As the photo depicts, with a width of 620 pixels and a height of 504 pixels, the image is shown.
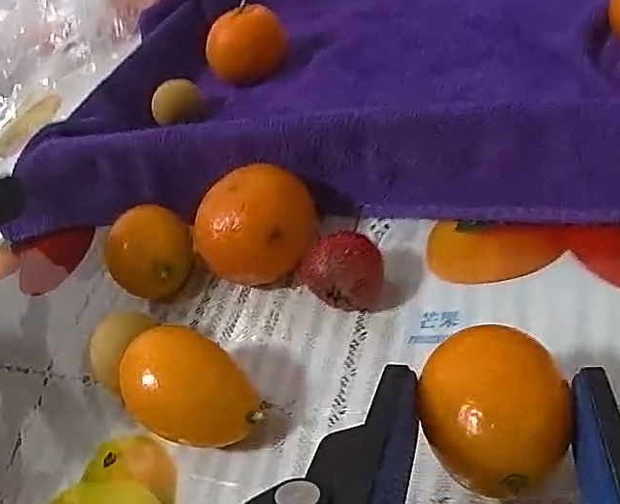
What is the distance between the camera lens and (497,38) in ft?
0.825

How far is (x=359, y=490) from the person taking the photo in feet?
0.275

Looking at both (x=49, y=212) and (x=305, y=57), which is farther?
(x=305, y=57)

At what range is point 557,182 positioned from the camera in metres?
0.161

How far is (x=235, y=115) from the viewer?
0.285 meters

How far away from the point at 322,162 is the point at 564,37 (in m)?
0.123

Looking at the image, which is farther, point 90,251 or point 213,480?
point 90,251

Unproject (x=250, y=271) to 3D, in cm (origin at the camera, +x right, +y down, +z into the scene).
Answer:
(-1.9, 0.6, 19.0)

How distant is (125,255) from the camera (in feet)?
0.679

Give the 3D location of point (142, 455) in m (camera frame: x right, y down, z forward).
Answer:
(-0.055, 0.061, 0.172)

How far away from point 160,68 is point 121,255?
15.9 cm

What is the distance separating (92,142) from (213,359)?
141 millimetres

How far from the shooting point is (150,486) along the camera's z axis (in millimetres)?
163

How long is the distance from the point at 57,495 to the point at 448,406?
5.50 inches

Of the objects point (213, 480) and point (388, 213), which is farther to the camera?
point (388, 213)

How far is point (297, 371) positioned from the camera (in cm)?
17.3

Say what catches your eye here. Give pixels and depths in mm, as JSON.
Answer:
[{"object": "red lychee", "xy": [343, 267], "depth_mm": 169}, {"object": "small yellow-green fruit", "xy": [176, 101], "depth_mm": 289}, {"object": "oval kumquat", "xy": [186, 386], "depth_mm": 153}, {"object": "purple towel", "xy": [483, 77], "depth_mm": 234}, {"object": "orange kumquat", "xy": [495, 407], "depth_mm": 103}]

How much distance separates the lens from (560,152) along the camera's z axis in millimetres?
156
